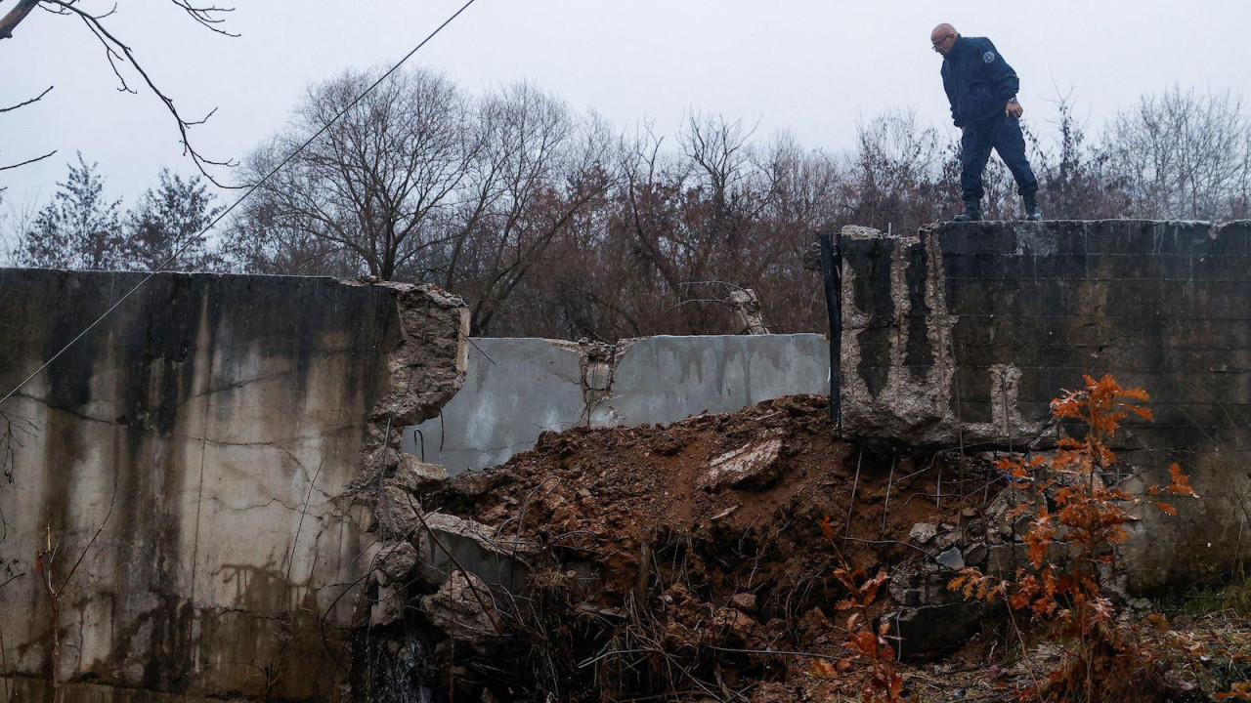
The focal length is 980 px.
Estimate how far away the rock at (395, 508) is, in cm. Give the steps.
Edges: (396, 486), (396, 536)
Real size ≈ 25.6 cm
Size in pixels = 536 - 486 = 50 px
Distance = focal length × real size / size in pixels = 980 × 25.6 / 50 = 501.8 cm
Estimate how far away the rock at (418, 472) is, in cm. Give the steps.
Edges: (399, 458), (449, 476)
Real size ≈ 28.1 cm
Size in pixels = √((449 - 399)² + (476 - 458)²) = 53 px
Distance = focal length × real size / size in pixels = 980 × 28.1 / 53 = 519.6 cm
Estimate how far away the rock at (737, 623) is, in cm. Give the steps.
Edges: (716, 612), (752, 632)
Real size ≈ 19.9 cm
Size in pixels = √((752 - 716)² + (632 - 612)²) = 41 px
Distance = focal length × real size / size in pixels = 980 × 19.9 / 41 = 475.7 cm
